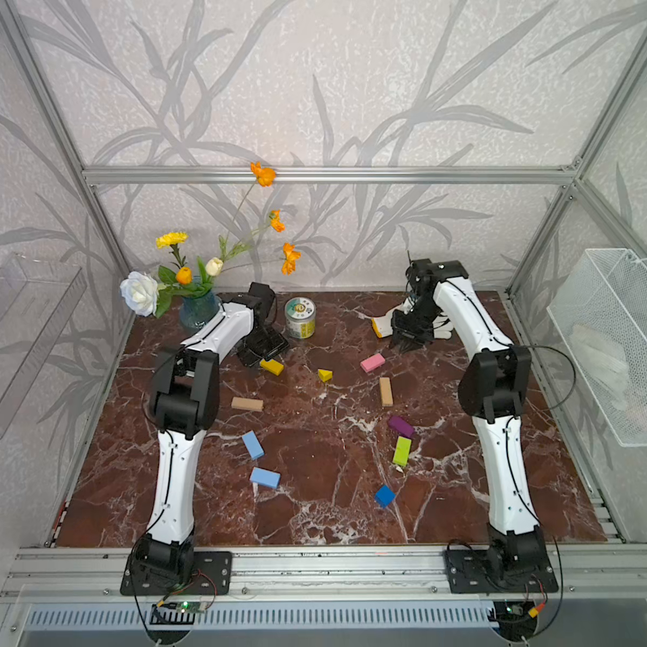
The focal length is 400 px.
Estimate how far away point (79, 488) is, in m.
0.859
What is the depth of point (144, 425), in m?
0.950
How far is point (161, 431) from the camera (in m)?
0.620
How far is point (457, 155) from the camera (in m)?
0.951
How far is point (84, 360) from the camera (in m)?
1.012
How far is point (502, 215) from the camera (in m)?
1.086
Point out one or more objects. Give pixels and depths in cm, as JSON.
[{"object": "purple block", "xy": [403, 426], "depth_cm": 94.8}, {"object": "dark blue cube block", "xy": [384, 496], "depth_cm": 84.2}, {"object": "white items in basket", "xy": [604, 359], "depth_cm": 78.8}, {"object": "lime green block", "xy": [401, 455], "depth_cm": 89.4}, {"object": "artificial flower bouquet", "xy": [143, 293], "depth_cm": 76.0}, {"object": "sunflower seed tin can", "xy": [301, 311], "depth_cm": 107.0}]
